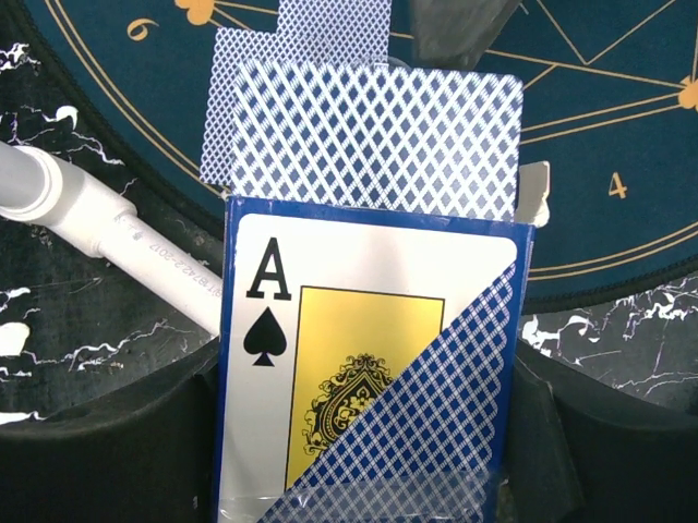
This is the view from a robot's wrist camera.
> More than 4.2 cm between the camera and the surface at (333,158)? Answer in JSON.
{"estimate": true}
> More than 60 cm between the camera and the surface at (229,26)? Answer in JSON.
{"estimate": false}
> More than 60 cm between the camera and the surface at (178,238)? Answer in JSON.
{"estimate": false}
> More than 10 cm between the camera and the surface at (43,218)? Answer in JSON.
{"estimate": true}
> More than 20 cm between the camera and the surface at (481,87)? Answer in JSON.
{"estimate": false}
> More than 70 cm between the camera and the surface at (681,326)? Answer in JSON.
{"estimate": false}
